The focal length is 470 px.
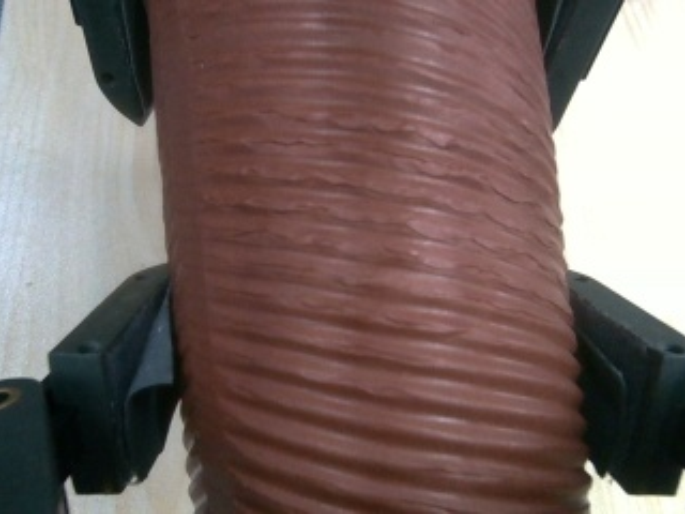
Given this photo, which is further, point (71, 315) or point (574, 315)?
point (71, 315)

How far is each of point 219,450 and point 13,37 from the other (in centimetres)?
17.9

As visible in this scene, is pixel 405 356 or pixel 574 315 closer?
pixel 405 356

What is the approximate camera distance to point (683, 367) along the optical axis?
65 mm

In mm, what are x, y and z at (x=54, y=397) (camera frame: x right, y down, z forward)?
(-38, 19, 59)

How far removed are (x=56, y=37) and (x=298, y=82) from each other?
15.6cm

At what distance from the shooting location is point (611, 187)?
0.667 ft

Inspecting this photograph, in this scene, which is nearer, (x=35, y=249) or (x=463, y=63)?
(x=463, y=63)

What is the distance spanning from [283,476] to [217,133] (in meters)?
0.04

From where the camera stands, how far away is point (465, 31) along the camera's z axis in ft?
0.21

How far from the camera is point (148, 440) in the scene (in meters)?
0.07

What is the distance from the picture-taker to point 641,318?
0.243ft

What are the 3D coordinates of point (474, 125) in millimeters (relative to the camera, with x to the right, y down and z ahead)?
(17, -17, 62)

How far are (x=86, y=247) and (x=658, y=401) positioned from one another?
0.15 m

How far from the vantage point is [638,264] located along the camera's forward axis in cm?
19.4

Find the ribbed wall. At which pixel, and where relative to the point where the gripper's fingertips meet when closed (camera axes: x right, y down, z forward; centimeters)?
(373, 266), offset (0.2, -0.5, -5.8)

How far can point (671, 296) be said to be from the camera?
0.19 m

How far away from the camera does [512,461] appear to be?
5.8 cm
